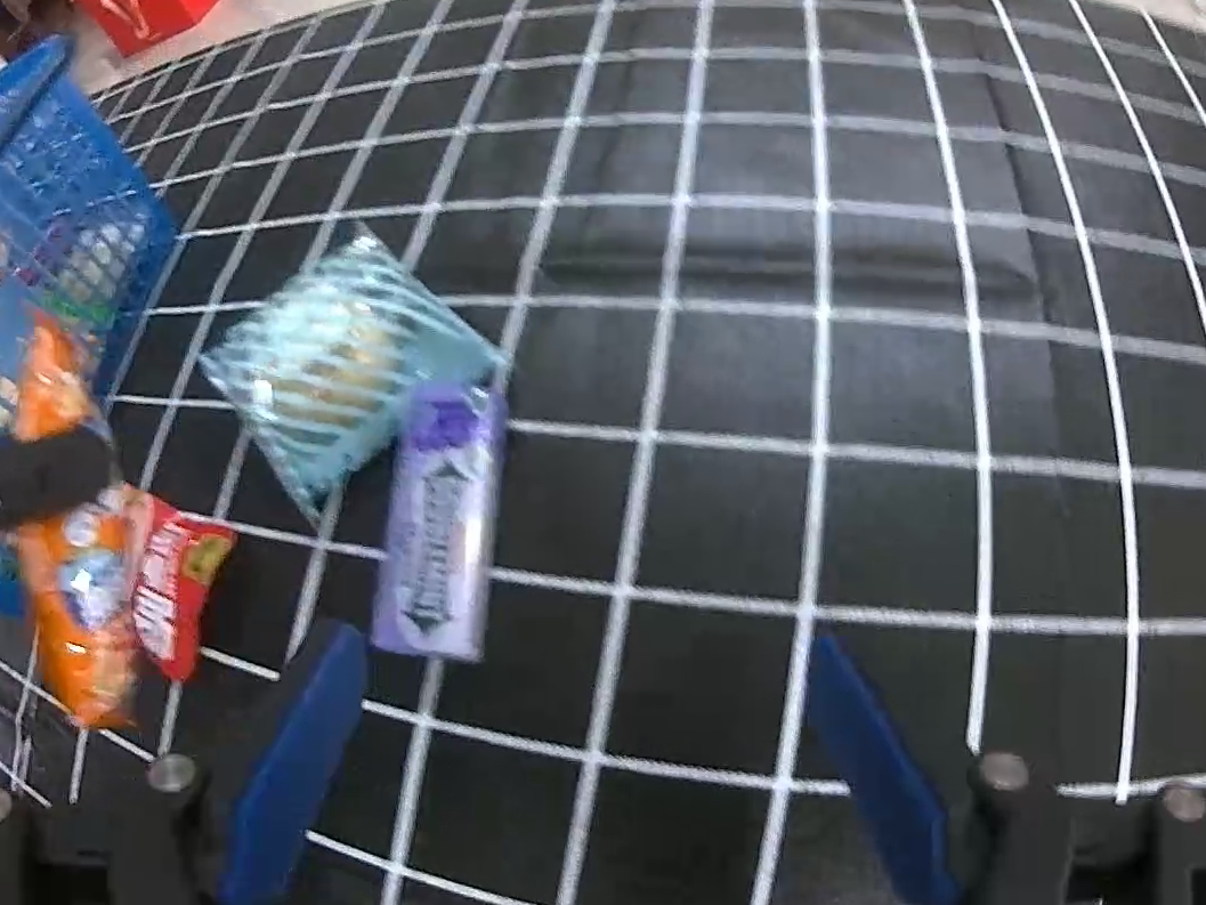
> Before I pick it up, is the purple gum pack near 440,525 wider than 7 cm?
No
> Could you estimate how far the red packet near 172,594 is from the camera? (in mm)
Somewhere near 208 mm.
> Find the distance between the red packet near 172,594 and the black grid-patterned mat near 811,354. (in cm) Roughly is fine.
approx 22 cm
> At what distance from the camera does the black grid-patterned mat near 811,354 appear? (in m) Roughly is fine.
Depth: 0.20 m.
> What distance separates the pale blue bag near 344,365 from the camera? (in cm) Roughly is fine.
The pale blue bag near 344,365 sits about 20 cm away.
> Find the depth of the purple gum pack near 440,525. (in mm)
It's roughly 184 mm from the lens.
